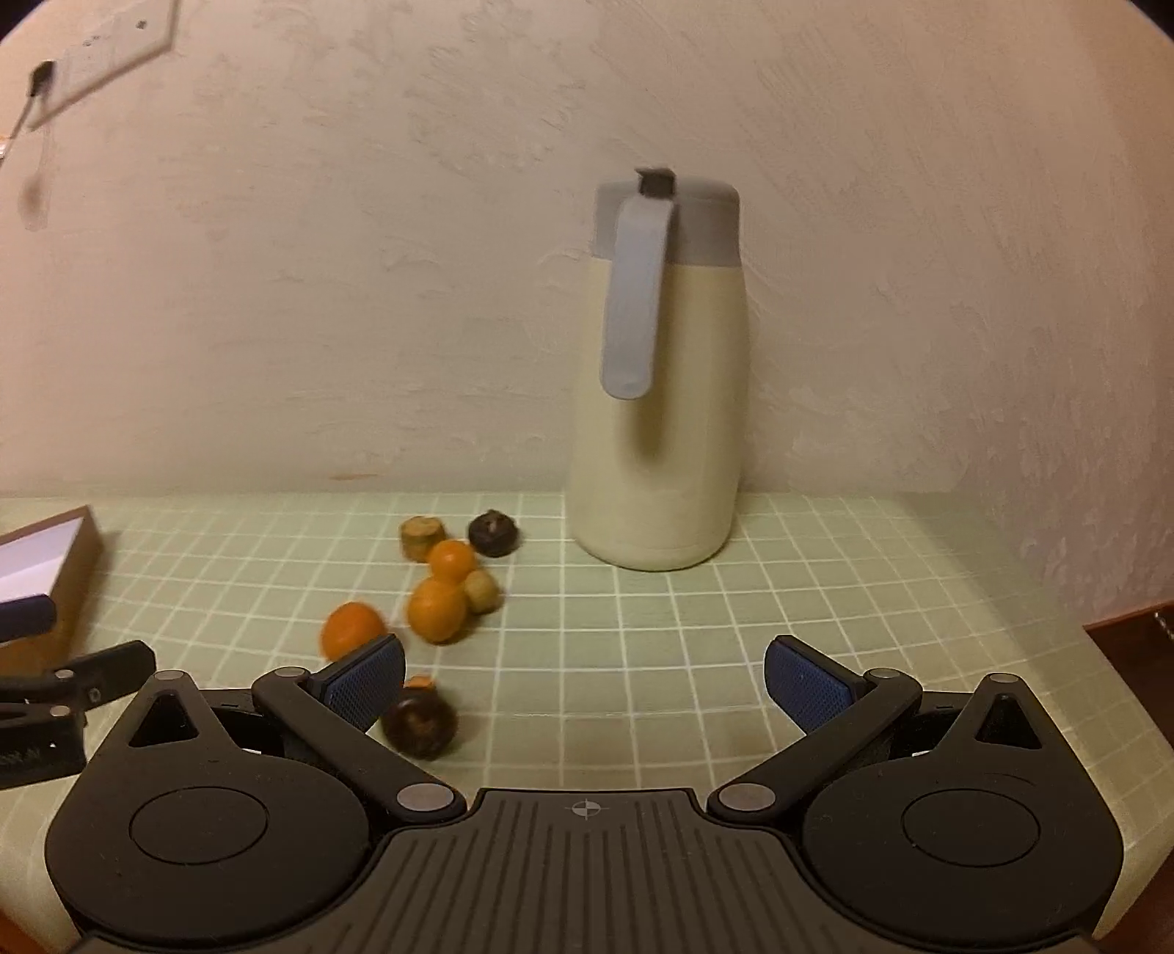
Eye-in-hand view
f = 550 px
In terms of distance from the viewer, the dark brown fruit seen at <491, 531> is, compared with the cream thermos jug seen at <650, 256>, farther.
Horizontally in the image, the larger orange seen at <352, 624> is, relative to the cream thermos jug seen at <650, 256>, to the left.
The vertical direction in the picture that takes the cream thermos jug seen at <650, 256> to the larger orange seen at <352, 624> is down.
As the camera sees it, getting the larger orange seen at <352, 624> to the dark brown fruit seen at <491, 531> takes a move of 64 mm right, 48 mm up and 111 mm forward.
